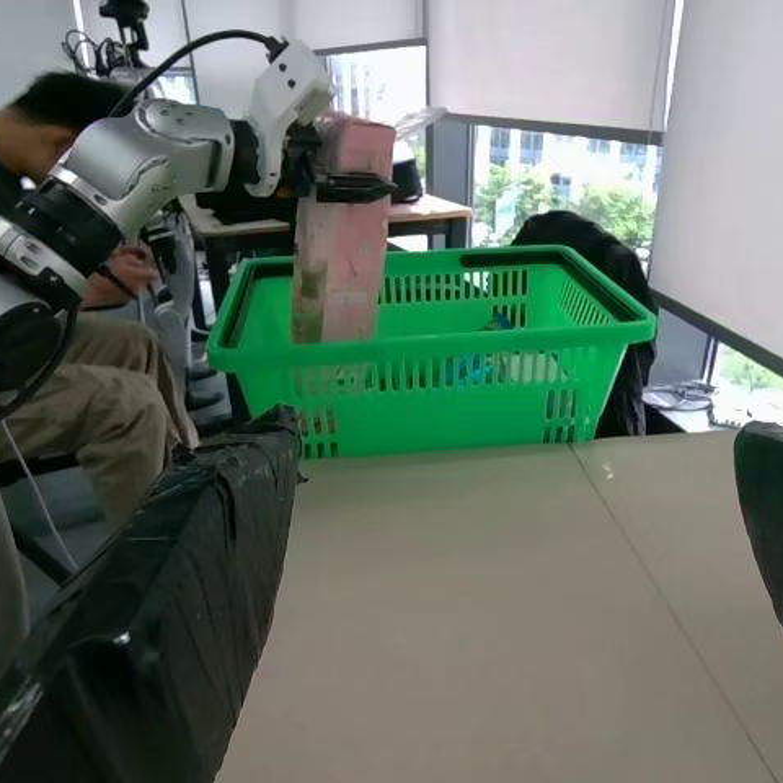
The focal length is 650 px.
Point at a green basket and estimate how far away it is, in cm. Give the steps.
Pixel: (437, 382)
Edge pixels: (211, 362), (641, 341)
Apparent size = √((641 - 211)² + (362 - 341)²) = 431 px
Real size ≈ 38.0 cm
Depth = focal length · real size / apparent size = 650 · 38.0 / 431 = 57.3 cm
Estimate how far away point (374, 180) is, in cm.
52.5
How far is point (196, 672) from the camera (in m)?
0.064
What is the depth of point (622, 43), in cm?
124.2
